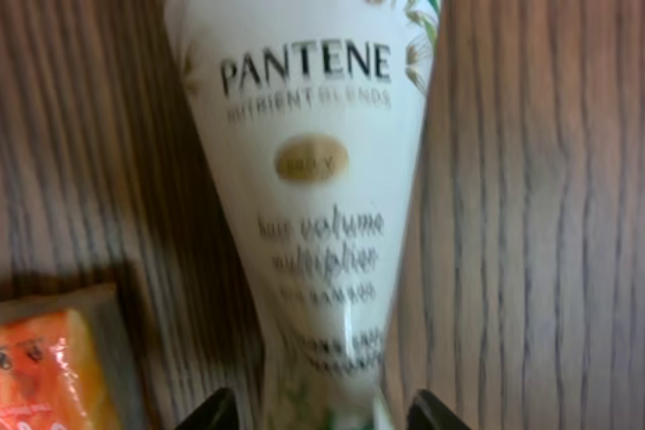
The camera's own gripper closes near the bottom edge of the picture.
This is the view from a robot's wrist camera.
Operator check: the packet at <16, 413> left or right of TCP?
Left

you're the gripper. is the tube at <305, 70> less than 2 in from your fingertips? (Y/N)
N

